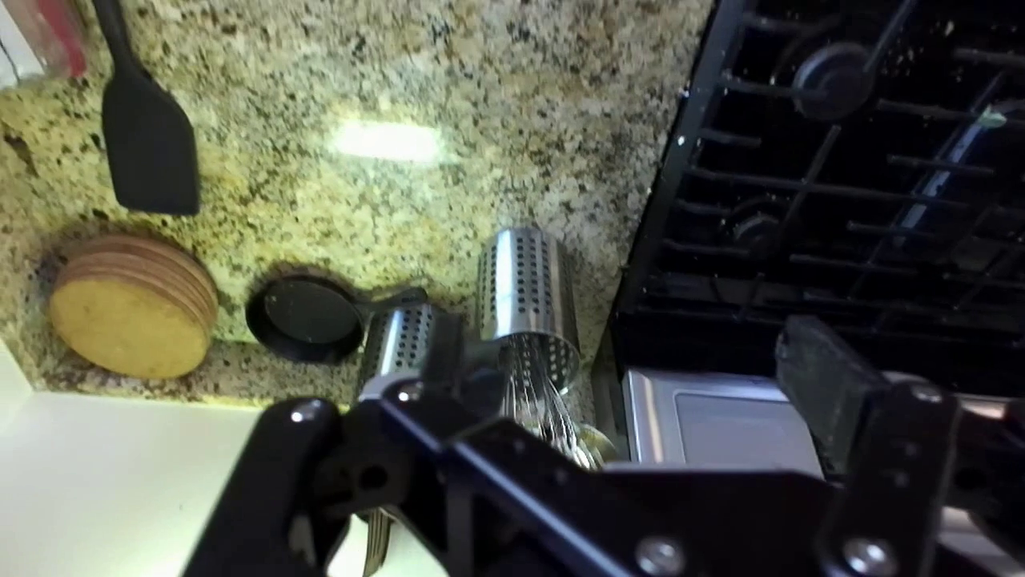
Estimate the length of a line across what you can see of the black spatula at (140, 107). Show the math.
Real span ≈ 8.2 cm
Endpoints: (102, 112), (177, 103)
Span in the image = sqrt((177 - 102)^2 + (112 - 103)^2) = 76 px
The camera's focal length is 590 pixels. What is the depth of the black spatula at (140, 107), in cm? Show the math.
Depth = focal length * real span / span in the image = 590 * 8.2 / 76 = 63.7 cm
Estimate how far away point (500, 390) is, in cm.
59.2
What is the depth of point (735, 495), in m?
0.091
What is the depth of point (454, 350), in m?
0.138
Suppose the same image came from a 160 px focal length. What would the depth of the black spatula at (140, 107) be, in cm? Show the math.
Depth = focal length * real span / span in the image = 160 * 8.2 / 76 = 17.3 cm
